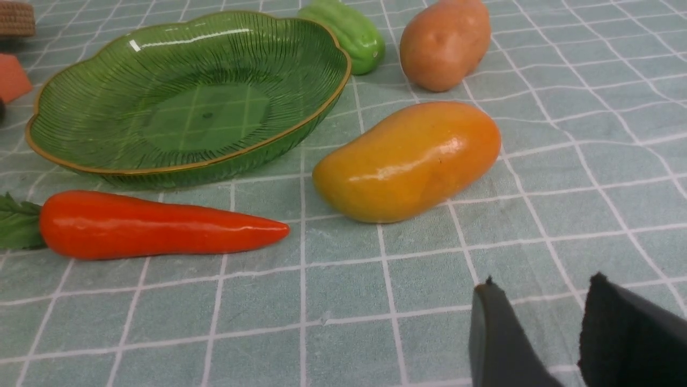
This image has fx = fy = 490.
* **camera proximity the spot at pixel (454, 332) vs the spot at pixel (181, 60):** the spot at pixel (454, 332)
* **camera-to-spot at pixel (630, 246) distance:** 27.9 cm
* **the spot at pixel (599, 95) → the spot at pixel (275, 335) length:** 31.7 cm
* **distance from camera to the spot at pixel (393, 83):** 43.3 cm
